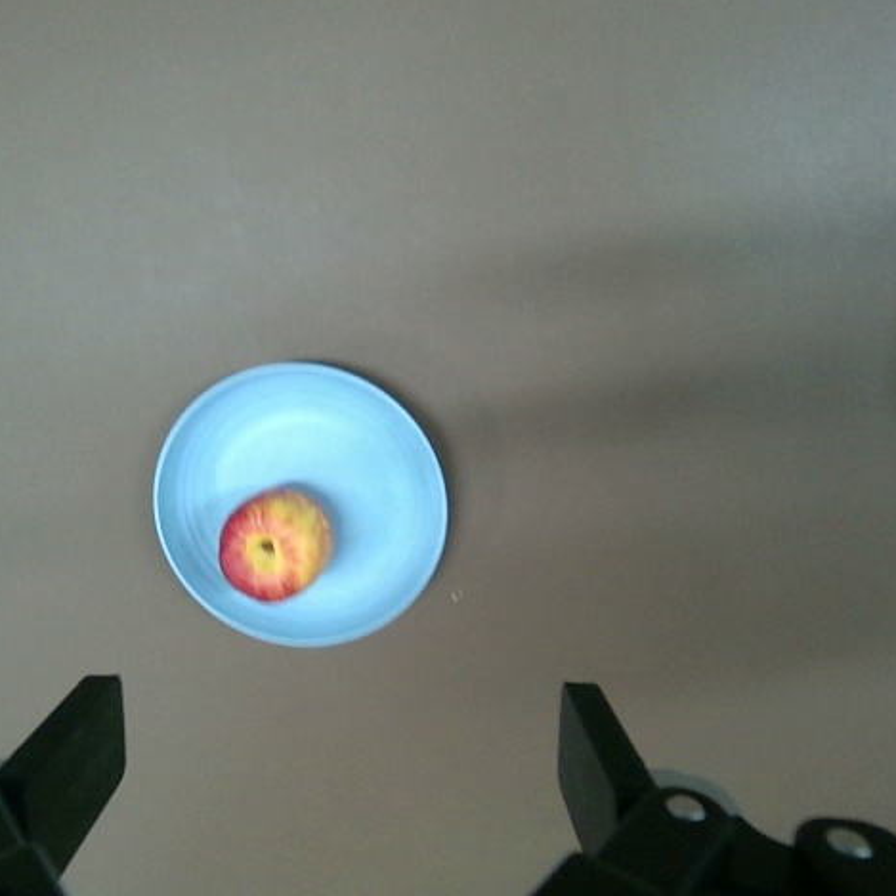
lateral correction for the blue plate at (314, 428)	left
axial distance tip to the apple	11.8 inches
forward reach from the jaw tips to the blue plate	13.7 inches
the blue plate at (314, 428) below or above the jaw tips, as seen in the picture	above
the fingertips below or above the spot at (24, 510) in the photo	below
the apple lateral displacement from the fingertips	2.4 inches to the left
